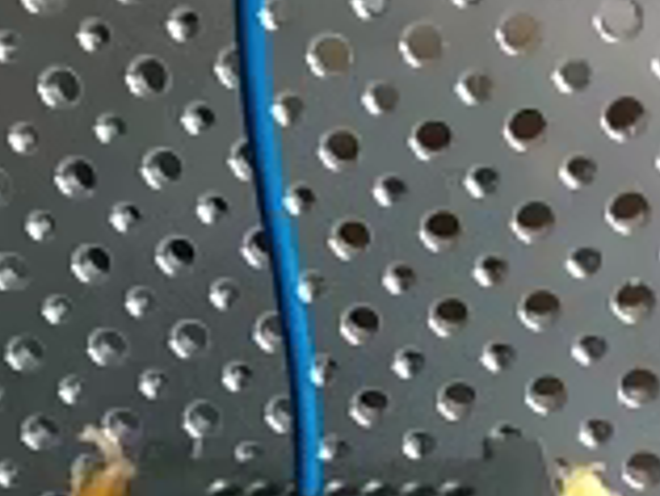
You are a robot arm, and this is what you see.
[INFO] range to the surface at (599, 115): 269 mm.
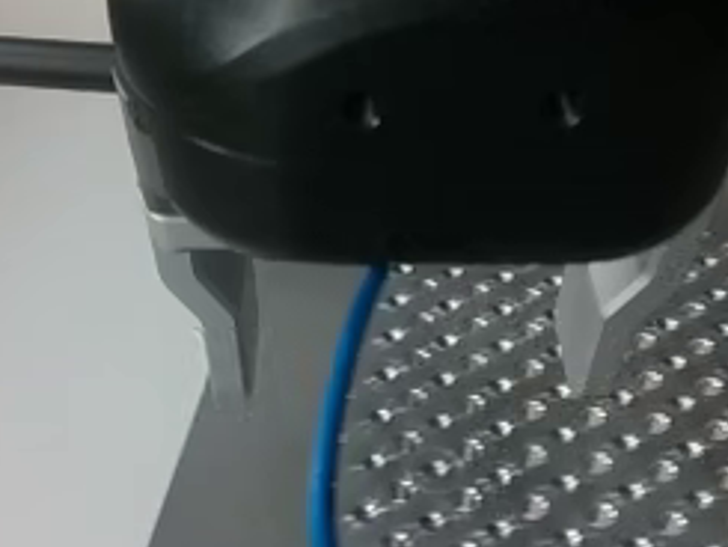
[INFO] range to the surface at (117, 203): 1452 mm.
